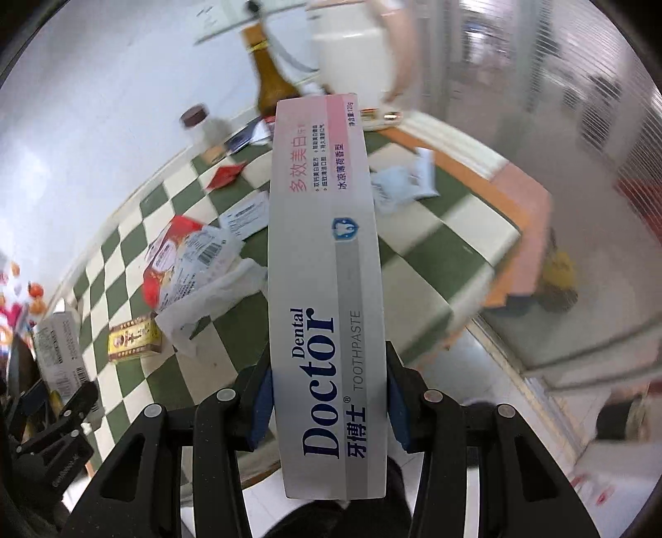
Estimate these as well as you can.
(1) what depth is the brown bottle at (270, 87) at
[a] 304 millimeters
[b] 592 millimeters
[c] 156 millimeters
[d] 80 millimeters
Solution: a
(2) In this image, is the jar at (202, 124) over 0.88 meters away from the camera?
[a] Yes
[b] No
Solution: b
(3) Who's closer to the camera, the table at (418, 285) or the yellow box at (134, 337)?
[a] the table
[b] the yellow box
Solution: a
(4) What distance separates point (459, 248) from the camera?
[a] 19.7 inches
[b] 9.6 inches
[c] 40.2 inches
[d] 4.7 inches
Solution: b
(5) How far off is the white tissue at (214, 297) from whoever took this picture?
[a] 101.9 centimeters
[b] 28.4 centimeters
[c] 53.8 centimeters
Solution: b
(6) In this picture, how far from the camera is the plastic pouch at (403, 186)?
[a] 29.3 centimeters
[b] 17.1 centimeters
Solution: a
